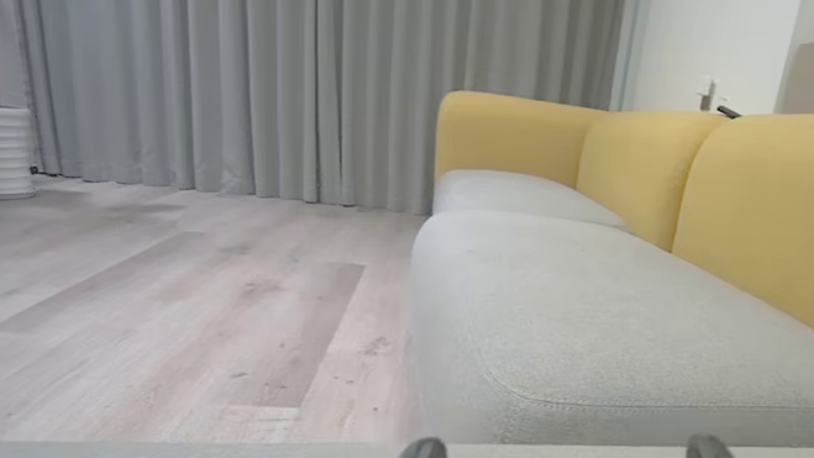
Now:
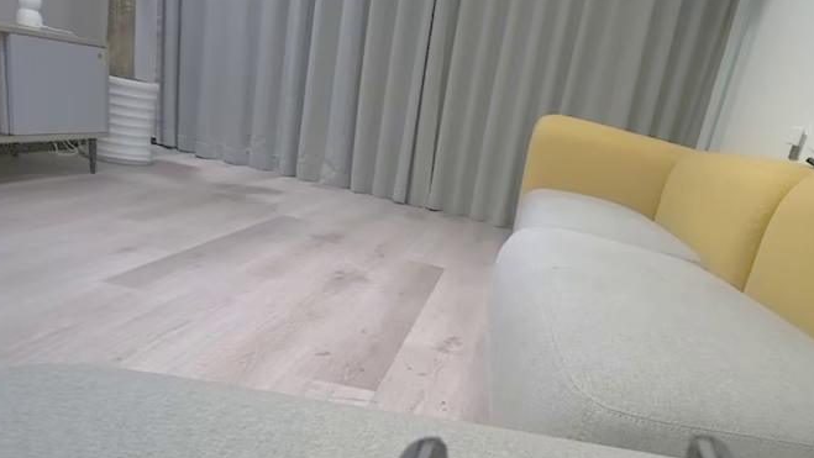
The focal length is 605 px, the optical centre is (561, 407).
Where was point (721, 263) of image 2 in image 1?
[646, 225]
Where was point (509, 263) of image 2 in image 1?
[424, 253]
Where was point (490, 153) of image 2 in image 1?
[399, 139]
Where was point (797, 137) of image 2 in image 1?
[706, 86]
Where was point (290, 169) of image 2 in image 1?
[189, 182]
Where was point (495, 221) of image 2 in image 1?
[415, 209]
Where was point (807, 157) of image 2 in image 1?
[718, 105]
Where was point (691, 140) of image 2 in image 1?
[602, 101]
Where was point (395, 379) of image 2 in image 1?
[321, 391]
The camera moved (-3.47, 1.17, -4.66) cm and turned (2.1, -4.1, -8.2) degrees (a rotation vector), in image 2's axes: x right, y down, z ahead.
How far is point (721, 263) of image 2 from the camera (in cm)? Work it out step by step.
In image 1: (646, 225)
Lens distortion: small
Corrected for the turn = (646, 225) rotated by (-2.1, 4.1, 8.2) degrees = (713, 264)
Shift in x = 713 - 721 = -8 px, too small to triangulate
Depth by eye: about 182.6 cm
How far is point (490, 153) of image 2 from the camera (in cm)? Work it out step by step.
In image 1: (399, 139)
Lens distortion: small
Corrected for the turn = (399, 139) rotated by (-2.1, 4.1, 8.2) degrees = (483, 152)
Shift in x = 483 - 490 = -7 px, too small to triangulate
Depth by eye: about 346.0 cm
